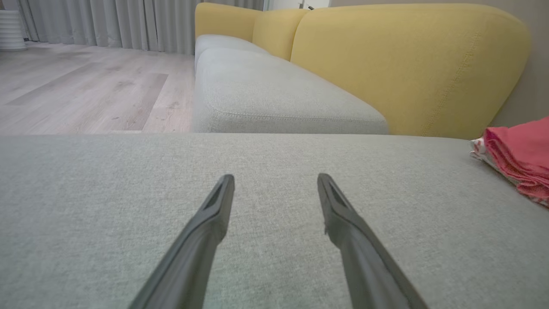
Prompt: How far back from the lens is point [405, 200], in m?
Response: Roughly 0.198 m

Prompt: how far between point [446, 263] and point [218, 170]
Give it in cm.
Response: Roughly 19.6 cm

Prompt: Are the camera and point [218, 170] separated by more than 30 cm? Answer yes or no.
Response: No

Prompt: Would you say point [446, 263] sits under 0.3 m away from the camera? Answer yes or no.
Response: Yes

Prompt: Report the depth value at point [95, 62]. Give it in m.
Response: Roughly 1.911 m

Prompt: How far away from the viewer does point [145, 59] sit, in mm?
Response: Roughly 2313 mm

